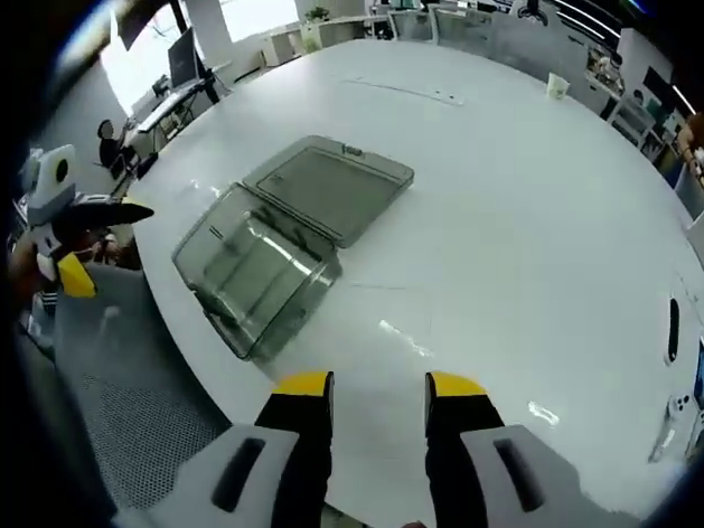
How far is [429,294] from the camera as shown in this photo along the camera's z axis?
0.20 meters

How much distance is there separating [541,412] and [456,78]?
67.3 cm

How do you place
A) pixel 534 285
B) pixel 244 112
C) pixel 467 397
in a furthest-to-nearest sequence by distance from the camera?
1. pixel 244 112
2. pixel 534 285
3. pixel 467 397

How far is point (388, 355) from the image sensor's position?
0.18 metres

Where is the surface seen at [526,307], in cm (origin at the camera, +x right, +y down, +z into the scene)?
(16.2, 4.0, 17.4)

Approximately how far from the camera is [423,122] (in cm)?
31.6

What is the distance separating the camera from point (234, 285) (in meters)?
0.23

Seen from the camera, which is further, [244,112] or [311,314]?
[244,112]

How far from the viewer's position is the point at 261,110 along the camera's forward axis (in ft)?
1.43

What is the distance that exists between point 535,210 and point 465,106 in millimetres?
263

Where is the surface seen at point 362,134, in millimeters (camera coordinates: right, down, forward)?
(12, -193, 316)

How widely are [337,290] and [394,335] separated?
0.213ft

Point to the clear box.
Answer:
(291,236)

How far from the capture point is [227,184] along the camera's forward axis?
0.32 metres

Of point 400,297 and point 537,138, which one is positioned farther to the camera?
point 537,138

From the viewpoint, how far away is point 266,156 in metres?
0.33

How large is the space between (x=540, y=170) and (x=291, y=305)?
0.37 m

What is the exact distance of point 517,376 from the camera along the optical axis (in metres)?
0.15
